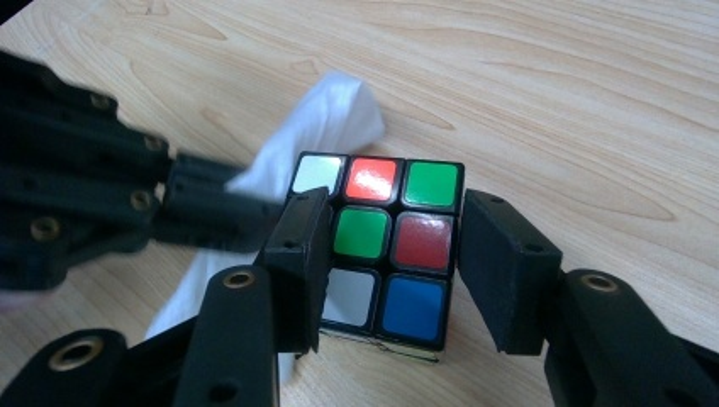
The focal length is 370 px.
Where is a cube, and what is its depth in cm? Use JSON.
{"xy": [377, 233], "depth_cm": 9.6}
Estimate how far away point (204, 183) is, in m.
0.12
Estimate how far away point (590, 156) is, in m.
0.16
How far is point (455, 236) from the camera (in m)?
0.09
